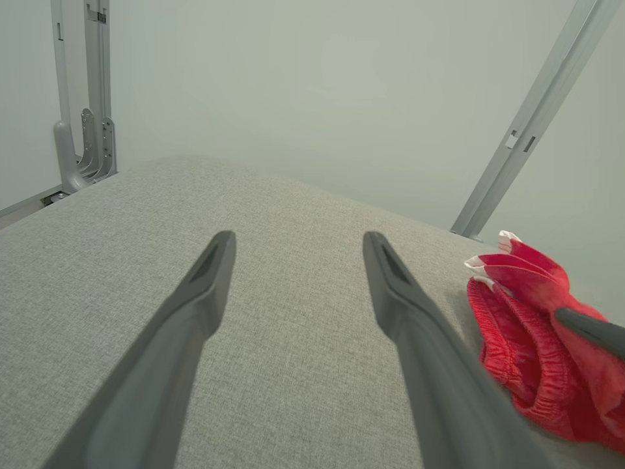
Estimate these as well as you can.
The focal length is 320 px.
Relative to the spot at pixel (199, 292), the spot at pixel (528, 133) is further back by fifty-eight centimetres.
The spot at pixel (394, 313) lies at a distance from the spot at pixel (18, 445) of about nineteen centimetres.
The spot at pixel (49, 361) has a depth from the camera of seventeen centimetres.
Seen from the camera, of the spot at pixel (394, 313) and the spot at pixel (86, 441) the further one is the spot at pixel (394, 313).
